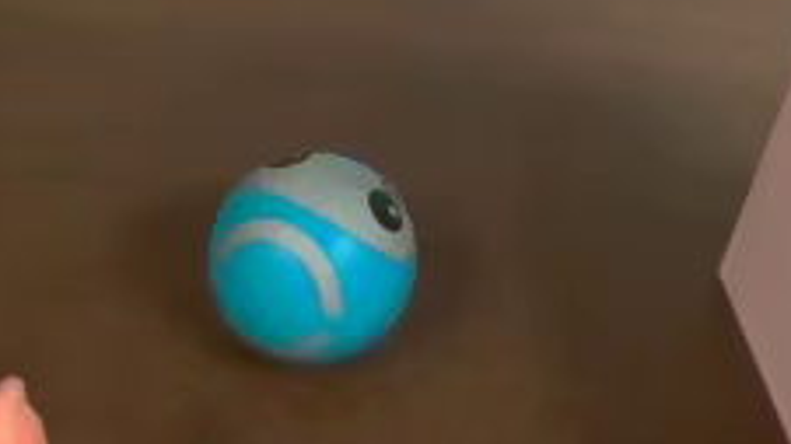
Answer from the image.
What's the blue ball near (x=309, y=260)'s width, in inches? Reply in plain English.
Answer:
The true width of the blue ball near (x=309, y=260) is 2.2 inches.
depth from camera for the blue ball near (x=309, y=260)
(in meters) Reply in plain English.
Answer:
The blue ball near (x=309, y=260) appears at a camera distance of 0.297 meters.
